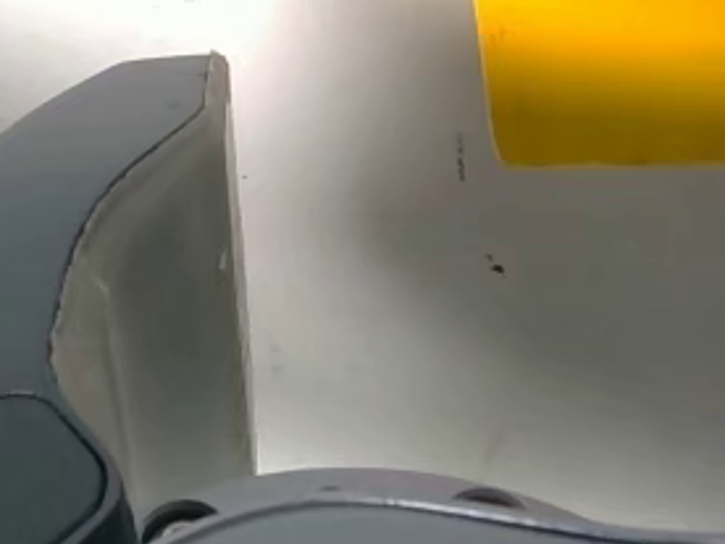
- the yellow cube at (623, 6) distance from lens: 15 cm.
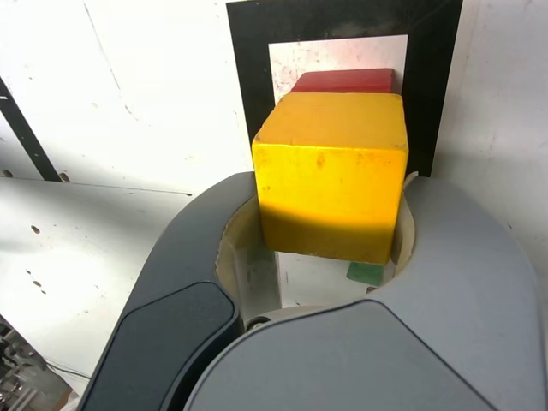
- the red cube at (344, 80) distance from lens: 14 cm.
